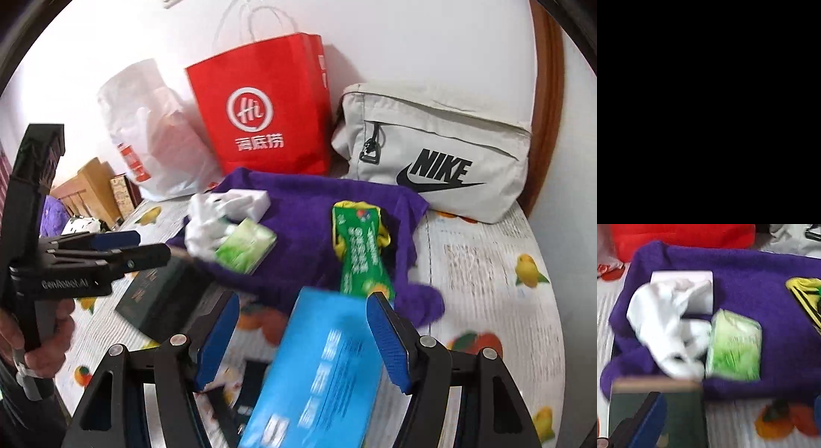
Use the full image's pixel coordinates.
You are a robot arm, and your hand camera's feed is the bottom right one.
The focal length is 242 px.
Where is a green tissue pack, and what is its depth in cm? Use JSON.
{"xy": [733, 350], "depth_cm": 24.4}
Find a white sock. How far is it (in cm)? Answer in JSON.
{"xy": [666, 314], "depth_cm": 23.1}
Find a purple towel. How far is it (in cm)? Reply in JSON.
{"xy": [745, 280], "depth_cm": 35.3}
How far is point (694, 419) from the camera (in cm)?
17.1
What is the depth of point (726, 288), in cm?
33.9
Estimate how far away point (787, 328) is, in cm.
31.1
